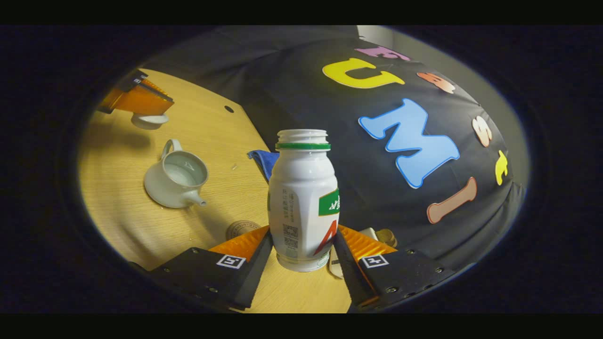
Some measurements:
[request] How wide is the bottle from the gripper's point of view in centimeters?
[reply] 5.1
